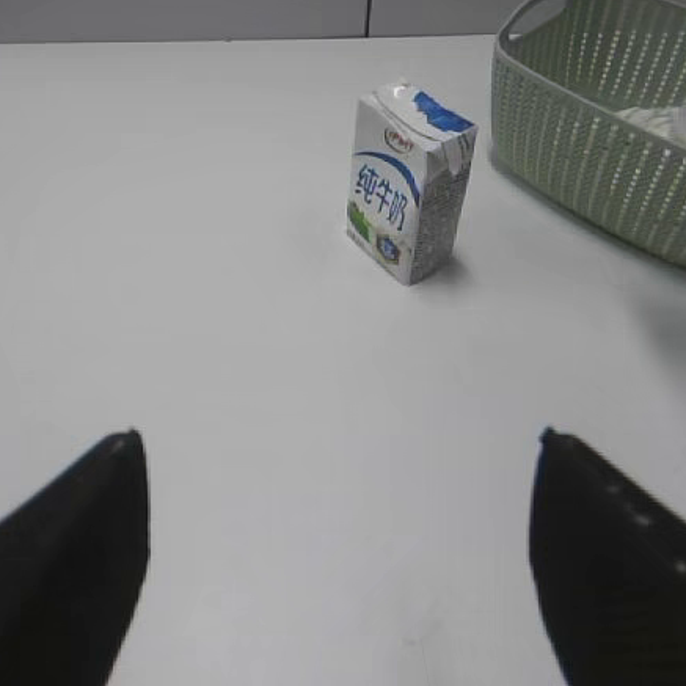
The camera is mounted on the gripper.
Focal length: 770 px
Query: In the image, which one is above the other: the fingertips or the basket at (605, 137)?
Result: In the image, the basket at (605, 137) is above the fingertips.
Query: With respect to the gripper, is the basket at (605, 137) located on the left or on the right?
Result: From what I can see, right.
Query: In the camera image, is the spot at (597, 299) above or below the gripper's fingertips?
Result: The spot at (597, 299) appears above the gripper's fingertips in the camera image.
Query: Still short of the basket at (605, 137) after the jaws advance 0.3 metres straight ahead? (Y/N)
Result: Y
